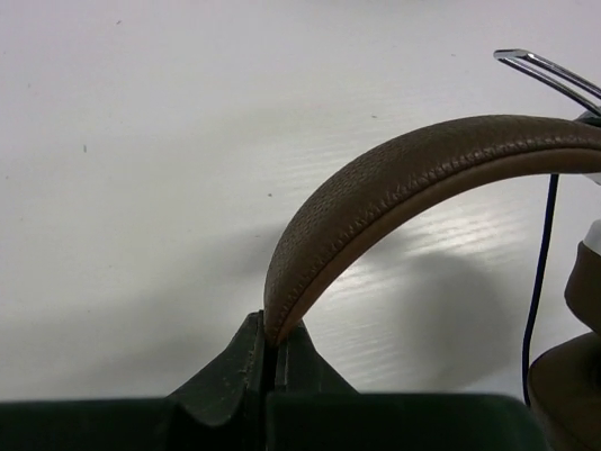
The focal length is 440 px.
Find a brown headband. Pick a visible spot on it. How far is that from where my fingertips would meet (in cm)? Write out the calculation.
Where the fingertips would meet: at (277, 325), depth ≈ 14.9 cm
Brown headband: at (432, 163), depth ≈ 9.8 cm
Forward = object depth - fingertip depth = 9.8 - 14.9 = -5.1 cm
Right of the fingertips ≈ 3.7 cm
Down from the fingertips ≈ -4.2 cm
Straight-line distance = sqrt(forward^2 + right^2 + down^2) = sqrt((-5.1)^2 + 3.7^2 + (-4.2)^2) = 7.6 cm
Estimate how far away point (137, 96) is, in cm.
22.7
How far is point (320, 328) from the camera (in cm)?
22.8
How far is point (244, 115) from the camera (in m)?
0.232
